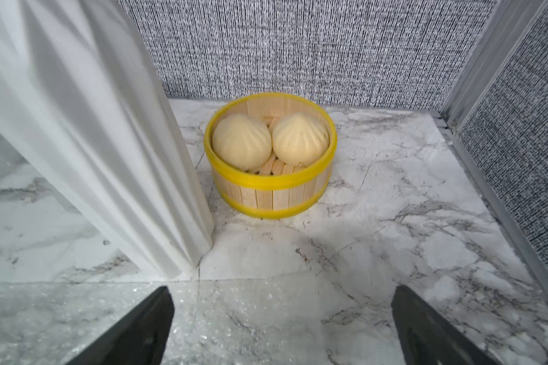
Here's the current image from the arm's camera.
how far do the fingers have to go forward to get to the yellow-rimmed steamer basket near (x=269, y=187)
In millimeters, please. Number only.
133
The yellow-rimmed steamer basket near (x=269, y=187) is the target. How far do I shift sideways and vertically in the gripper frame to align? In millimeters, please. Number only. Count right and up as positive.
[-16, -24]
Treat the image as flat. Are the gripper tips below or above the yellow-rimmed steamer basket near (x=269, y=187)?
below
